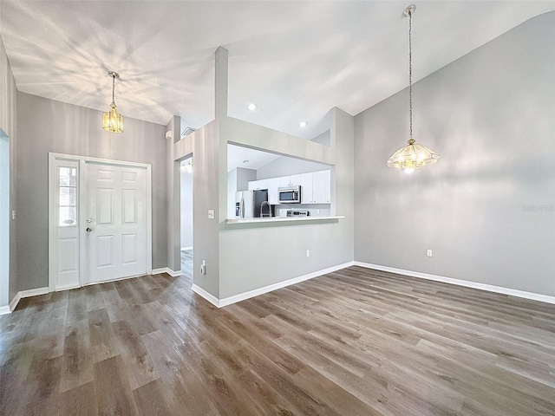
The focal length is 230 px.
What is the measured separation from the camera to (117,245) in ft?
13.7

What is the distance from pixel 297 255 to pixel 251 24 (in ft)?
10.9

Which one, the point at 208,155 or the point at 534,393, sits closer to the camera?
the point at 534,393

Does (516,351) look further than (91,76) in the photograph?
No

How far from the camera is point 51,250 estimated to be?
11.6ft

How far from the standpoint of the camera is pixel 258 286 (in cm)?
352

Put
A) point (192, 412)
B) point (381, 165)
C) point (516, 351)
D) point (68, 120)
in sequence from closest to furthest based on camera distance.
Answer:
point (192, 412)
point (516, 351)
point (68, 120)
point (381, 165)

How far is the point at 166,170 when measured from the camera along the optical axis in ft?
15.4

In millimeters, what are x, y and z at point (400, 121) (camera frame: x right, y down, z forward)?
(2464, -1732, 4652)

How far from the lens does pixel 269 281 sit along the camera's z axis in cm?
365

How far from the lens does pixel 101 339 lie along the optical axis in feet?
7.59

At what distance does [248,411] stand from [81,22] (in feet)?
12.2

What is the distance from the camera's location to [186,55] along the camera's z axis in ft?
9.61

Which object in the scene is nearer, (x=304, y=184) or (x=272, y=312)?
(x=272, y=312)

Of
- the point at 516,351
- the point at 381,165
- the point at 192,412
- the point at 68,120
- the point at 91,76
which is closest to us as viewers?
the point at 192,412

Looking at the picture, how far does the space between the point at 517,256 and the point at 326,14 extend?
4356 millimetres

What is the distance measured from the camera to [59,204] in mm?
3646

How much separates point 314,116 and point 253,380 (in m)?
4.73

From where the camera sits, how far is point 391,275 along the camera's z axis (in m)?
4.59

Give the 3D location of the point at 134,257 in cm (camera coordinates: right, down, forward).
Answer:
(-269, 94, 437)

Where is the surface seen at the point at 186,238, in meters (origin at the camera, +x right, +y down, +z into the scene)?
(-2.87, 0.97, 7.28)

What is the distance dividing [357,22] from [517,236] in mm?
3857

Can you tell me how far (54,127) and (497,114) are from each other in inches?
272
